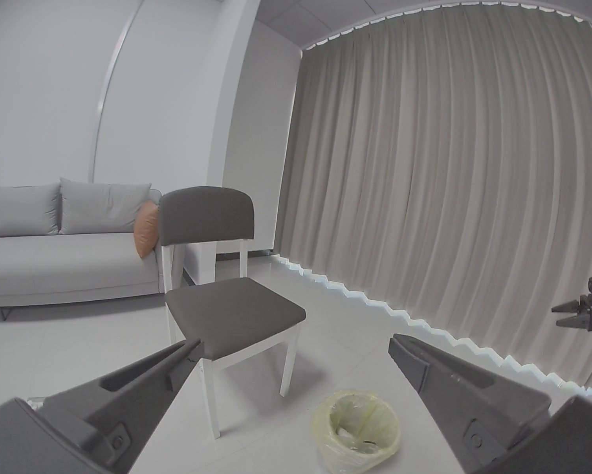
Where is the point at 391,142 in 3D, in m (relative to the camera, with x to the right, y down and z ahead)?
(0.836, -0.829, 1.601)

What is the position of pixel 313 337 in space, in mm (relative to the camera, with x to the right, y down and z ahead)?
(111, 619, 1176)

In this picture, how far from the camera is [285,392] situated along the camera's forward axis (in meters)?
0.722

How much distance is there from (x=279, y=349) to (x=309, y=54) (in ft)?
10.731

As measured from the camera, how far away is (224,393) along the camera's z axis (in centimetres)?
68.8

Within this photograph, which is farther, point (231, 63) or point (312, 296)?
point (312, 296)

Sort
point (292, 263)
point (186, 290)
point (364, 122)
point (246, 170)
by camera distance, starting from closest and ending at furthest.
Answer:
point (186, 290)
point (364, 122)
point (246, 170)
point (292, 263)

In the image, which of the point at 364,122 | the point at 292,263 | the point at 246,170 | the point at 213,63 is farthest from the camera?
the point at 292,263

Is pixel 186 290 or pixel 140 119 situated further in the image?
pixel 140 119

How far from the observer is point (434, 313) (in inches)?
52.98

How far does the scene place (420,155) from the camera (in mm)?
1411

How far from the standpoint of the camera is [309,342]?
1.122 m

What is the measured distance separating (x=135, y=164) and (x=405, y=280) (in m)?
2.486

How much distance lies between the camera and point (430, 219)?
4.621ft

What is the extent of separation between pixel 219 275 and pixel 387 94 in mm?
2285

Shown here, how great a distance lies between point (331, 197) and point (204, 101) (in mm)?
1427

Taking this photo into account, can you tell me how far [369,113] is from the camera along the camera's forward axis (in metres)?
1.717

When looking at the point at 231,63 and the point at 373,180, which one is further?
the point at 373,180

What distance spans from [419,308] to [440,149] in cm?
125.6

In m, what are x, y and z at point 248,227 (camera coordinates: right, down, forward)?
(-0.198, -0.039, 0.844)

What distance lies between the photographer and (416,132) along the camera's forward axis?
1.444m

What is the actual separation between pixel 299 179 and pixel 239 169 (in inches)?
27.05

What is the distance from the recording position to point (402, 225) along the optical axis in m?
1.576
